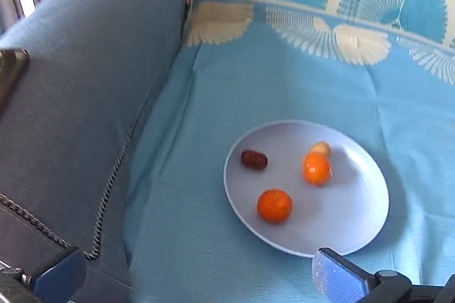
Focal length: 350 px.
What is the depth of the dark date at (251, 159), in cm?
42.5
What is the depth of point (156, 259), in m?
0.333
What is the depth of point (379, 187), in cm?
38.4
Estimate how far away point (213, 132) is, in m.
0.458
